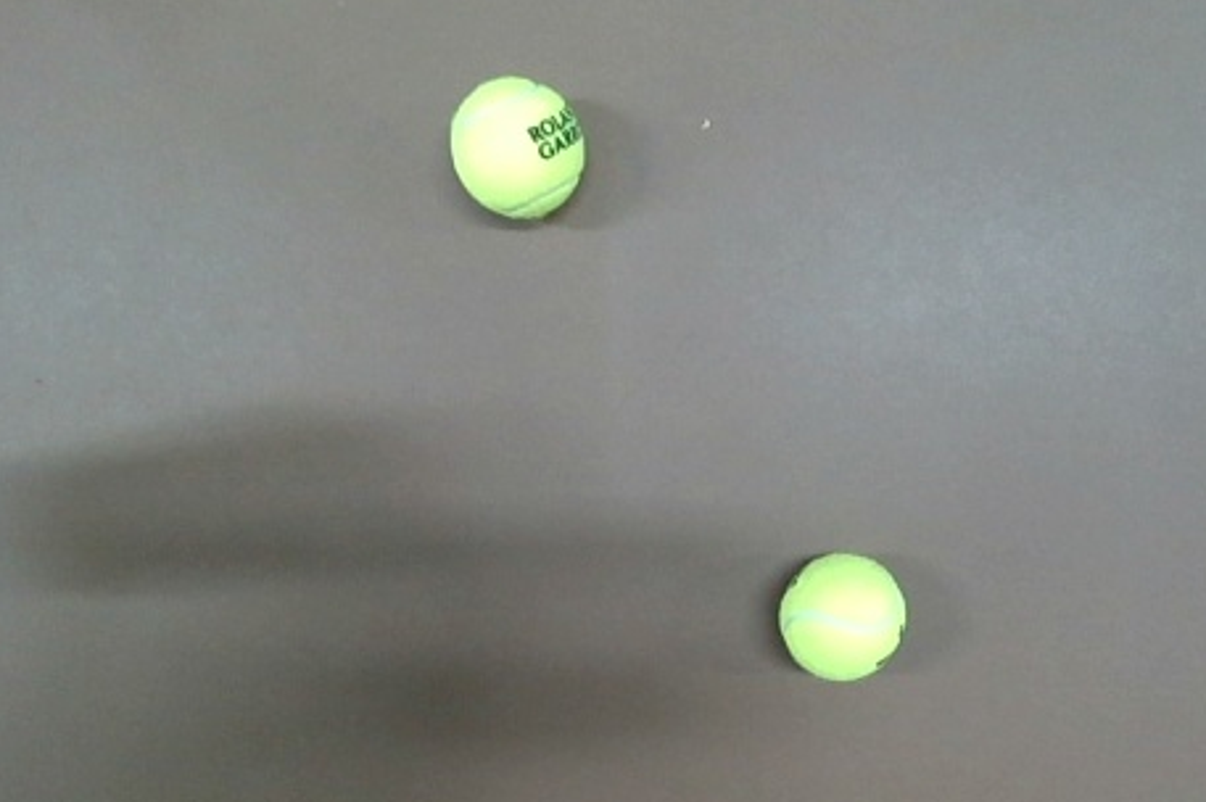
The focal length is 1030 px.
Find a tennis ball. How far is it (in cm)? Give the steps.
Location: (518, 143)
Edge pixels: (518, 77), (518, 217)
Size in the image = 217 - 77 = 140 px
Actual size ≈ 6.7 cm
Depth = focal length * actual size / size in the image = 1030 * 6.7 / 140 = 49.3 cm
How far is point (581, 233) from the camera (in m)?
0.57
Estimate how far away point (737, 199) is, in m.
0.56
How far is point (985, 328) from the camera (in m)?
0.56
